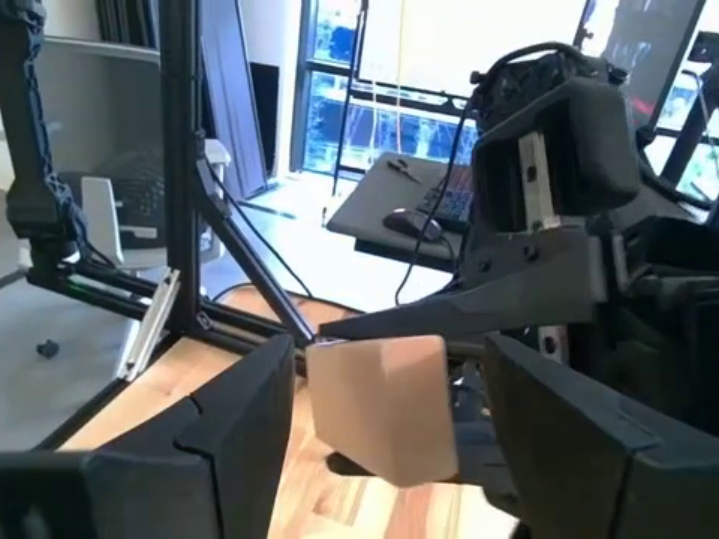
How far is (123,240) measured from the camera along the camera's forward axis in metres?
1.455

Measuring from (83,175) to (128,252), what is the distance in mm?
252

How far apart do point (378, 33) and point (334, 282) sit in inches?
103.70

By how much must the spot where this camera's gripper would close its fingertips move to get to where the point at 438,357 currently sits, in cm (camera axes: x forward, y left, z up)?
(2.8, -1.4, -0.6)

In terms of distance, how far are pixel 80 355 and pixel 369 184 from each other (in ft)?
4.279

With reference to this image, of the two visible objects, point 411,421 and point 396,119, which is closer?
point 411,421

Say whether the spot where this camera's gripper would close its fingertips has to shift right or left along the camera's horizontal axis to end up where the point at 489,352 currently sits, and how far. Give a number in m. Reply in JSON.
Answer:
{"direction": "right", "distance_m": 0.019}

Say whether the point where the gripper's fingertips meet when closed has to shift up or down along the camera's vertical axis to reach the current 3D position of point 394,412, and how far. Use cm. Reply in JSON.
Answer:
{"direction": "down", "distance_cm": 2.2}

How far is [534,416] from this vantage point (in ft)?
0.273

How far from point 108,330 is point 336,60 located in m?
2.334

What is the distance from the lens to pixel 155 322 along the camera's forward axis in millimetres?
627

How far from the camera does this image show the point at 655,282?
0.468 feet

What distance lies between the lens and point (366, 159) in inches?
135.49

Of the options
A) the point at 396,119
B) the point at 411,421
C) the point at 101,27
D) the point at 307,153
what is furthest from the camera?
the point at 307,153

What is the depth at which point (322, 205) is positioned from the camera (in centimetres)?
339.6

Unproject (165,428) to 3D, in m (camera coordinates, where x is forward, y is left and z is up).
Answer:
(0.063, 0.026, -0.021)

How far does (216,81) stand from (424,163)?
191.2 centimetres

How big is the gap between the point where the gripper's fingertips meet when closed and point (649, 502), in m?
0.059

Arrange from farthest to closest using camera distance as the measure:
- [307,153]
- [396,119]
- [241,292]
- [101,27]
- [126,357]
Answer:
[307,153] > [396,119] > [101,27] > [241,292] > [126,357]

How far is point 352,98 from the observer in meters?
3.295

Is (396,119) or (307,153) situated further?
(307,153)

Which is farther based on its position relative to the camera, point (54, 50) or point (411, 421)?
point (54, 50)

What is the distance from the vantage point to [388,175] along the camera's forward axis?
129.3cm

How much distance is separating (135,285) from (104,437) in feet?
0.913

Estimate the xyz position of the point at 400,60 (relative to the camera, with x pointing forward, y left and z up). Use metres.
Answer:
(3.044, -0.257, 1.312)

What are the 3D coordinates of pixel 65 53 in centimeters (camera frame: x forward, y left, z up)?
(130.1, 80.9, 59.5)

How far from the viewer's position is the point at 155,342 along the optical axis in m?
0.632
